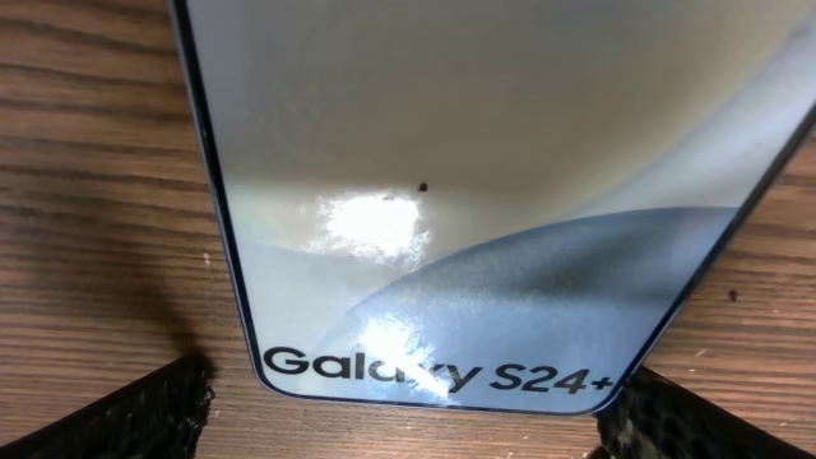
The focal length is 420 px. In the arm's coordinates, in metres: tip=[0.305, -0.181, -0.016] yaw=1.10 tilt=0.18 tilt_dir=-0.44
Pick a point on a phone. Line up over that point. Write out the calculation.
Phone: pixel (494, 163)
Spot straight below the gripper: (404, 377)
Error right in the picture ≈ 0.012 m
Error up in the picture ≈ 0.058 m
Picture right, in the arm's axes = (cos(yaw), sin(yaw)) = (cos(1.10), sin(1.10)) = (0.454, 0.891)
Picture up, in the arm's axes = (-sin(yaw), cos(yaw)) = (-0.891, 0.454)
Move = error right × picture right + error up × picture up = 0.012 × (0.454, 0.891) + 0.058 × (-0.891, 0.454) = (-0.046, 0.037) m
Goal = tip + move = (0.305, -0.181) + (-0.046, 0.037) = (0.259, -0.144) m
Length of the move = √((-0.046)² + 0.037²) = 0.059 m
Already lined up (within 0.02 m)? 0.059 ≥ 0.02, so no
